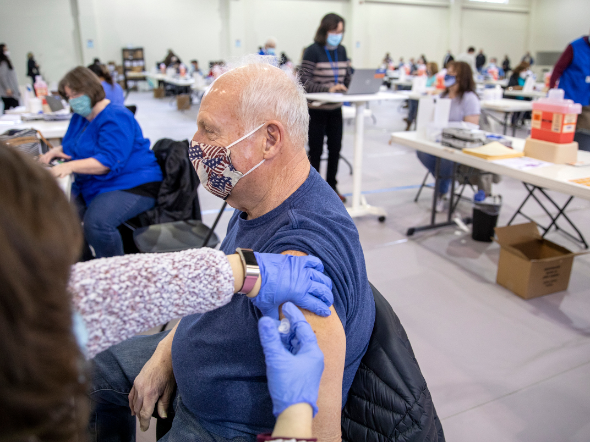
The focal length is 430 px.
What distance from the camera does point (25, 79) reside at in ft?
46.7

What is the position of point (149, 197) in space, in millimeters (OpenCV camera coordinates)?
(-845, -136, 2486)

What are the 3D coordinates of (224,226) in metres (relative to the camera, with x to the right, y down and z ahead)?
(-0.60, 0.05, 3.63)

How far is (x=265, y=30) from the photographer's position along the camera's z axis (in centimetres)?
1616

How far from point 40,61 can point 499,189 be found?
1516cm

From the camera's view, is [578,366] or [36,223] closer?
[36,223]

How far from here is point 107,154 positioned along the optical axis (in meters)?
2.39

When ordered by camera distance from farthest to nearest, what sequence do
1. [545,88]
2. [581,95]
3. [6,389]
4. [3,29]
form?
[3,29] → [545,88] → [581,95] → [6,389]

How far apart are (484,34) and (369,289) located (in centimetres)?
2085

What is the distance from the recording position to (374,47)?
1736 cm

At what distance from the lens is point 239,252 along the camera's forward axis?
757 mm

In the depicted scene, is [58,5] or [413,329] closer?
[413,329]

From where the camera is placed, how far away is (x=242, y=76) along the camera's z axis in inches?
43.9

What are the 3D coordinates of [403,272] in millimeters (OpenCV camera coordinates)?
(731, 348, 2862)

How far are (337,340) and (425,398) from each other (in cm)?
23

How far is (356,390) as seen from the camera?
96 cm

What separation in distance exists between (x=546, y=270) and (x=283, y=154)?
6.75ft

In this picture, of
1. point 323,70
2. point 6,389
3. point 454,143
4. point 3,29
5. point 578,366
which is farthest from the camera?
point 3,29

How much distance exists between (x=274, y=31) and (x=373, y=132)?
33.5 feet

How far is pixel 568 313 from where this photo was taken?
2.35 metres

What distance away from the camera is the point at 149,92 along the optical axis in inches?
622

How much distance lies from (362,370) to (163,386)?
0.55 meters

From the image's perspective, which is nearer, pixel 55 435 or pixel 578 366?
pixel 55 435
